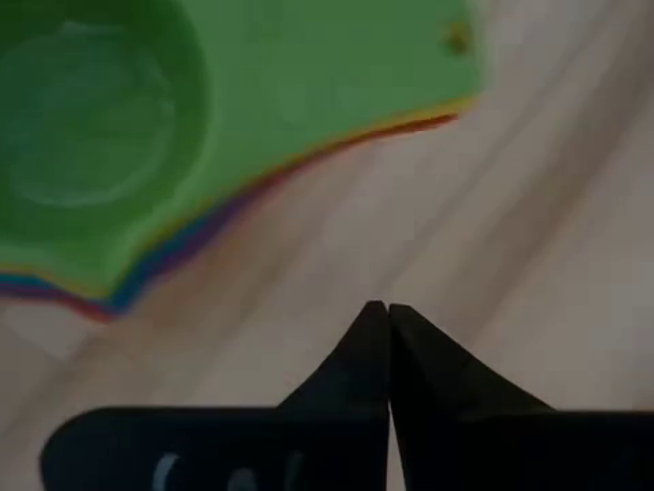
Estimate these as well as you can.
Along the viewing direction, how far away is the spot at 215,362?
15.4 centimetres
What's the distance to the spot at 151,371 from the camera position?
14.8 centimetres
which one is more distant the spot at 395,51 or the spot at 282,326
the spot at 282,326
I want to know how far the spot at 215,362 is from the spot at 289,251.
4.6 centimetres
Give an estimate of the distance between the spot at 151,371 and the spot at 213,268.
3.9 centimetres
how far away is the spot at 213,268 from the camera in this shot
15.2 centimetres
